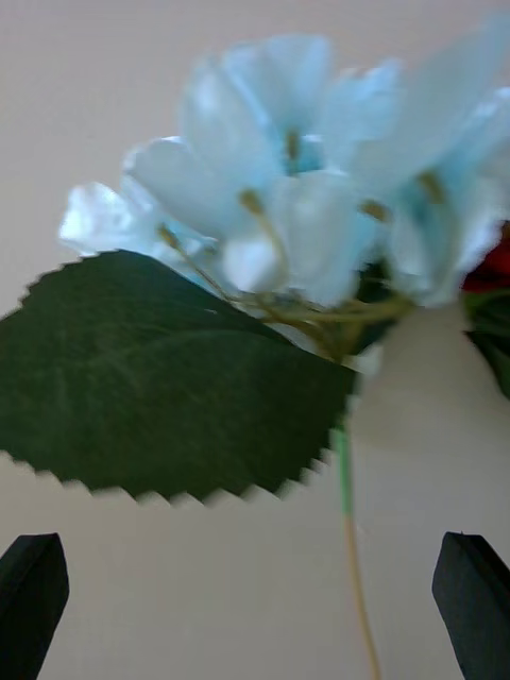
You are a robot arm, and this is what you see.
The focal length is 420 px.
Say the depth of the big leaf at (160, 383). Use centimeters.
~9.2 cm

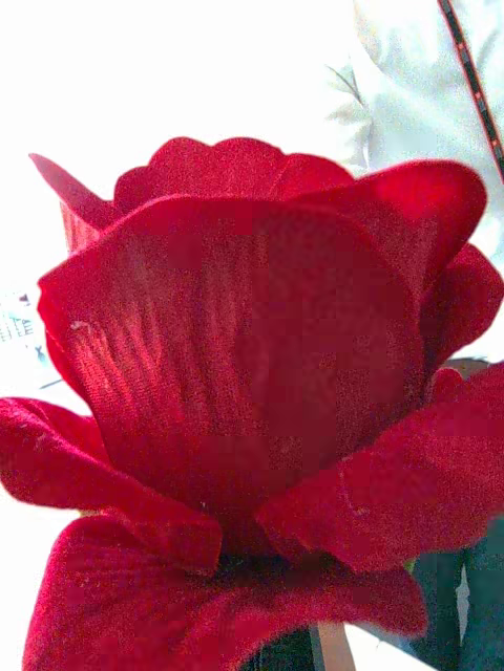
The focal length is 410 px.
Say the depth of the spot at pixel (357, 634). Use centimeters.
~45.4 cm

